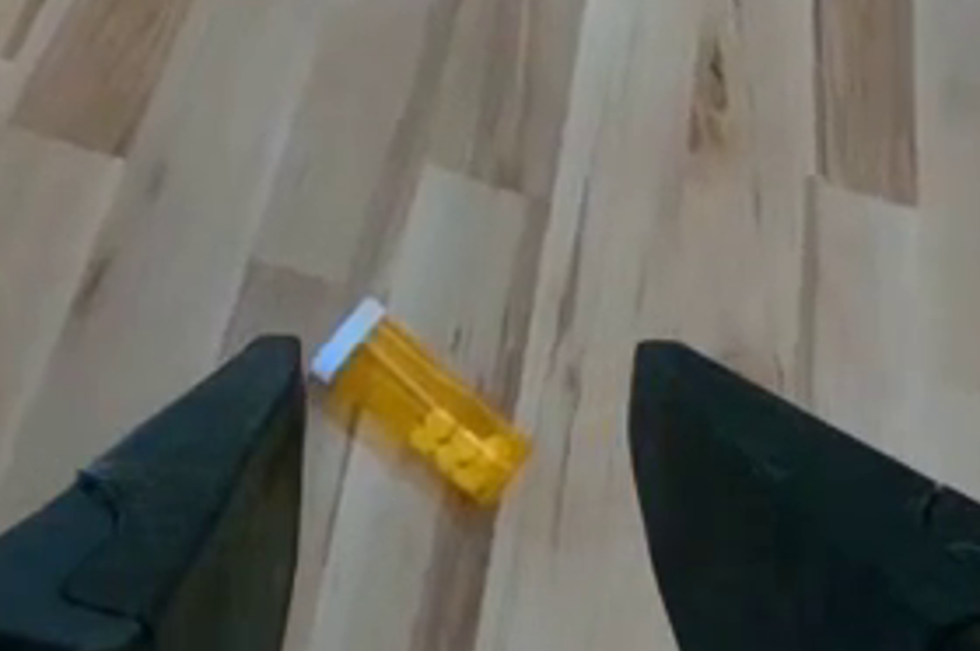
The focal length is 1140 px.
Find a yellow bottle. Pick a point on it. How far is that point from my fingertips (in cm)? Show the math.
Where the fingertips would meet: at (490, 397), depth ≈ 11.0 cm
Yellow bottle: at (372, 365), depth ≈ 31.3 cm
Ahead = object depth - fingertip depth = 31.3 - 11.0 = 20.3 cm
Right of the fingertips ≈ -1.4 cm
Down from the fingertips ≈ 2.7 cm
Total distance = √(ahead² + right² + down²) = √(20.3² + (-1.4)² + 2.7²) = 20.5 cm
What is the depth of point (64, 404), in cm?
30.7
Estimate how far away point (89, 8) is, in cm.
36.6
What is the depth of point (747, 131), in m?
0.400
